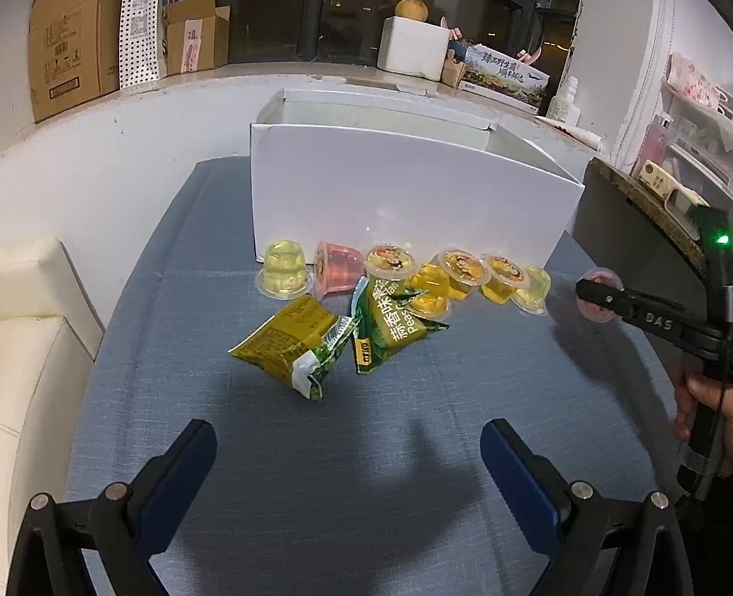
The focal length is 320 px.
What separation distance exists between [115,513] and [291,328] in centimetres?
15.2

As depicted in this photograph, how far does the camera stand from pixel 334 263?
0.731 feet

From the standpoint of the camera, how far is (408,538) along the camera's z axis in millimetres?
131

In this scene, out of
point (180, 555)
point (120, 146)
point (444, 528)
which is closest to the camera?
point (180, 555)

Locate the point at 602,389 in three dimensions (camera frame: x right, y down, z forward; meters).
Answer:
(0.216, 0.076, 0.225)

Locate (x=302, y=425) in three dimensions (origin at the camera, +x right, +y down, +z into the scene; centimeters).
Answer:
(-3.6, 7.2, 17.0)

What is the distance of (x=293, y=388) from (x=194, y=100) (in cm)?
48.6

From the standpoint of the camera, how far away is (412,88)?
469 millimetres

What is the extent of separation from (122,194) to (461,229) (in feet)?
1.930

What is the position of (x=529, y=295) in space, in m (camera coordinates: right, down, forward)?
(0.153, -0.005, 0.275)

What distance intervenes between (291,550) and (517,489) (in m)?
0.114

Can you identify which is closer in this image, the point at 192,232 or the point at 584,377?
the point at 584,377

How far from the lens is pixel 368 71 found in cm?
64.0

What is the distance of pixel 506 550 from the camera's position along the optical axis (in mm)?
128

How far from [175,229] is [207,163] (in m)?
0.212

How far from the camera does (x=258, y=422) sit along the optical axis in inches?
6.52

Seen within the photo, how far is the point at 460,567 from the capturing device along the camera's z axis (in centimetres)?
12.0

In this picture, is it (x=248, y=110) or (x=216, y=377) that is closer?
(x=216, y=377)

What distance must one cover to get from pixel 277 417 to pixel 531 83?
1071mm

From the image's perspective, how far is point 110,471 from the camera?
12.0 cm

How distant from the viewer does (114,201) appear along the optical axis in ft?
1.502

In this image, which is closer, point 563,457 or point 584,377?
point 563,457

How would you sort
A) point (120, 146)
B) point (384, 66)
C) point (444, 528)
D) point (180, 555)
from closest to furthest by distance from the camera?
point (180, 555) < point (444, 528) < point (120, 146) < point (384, 66)
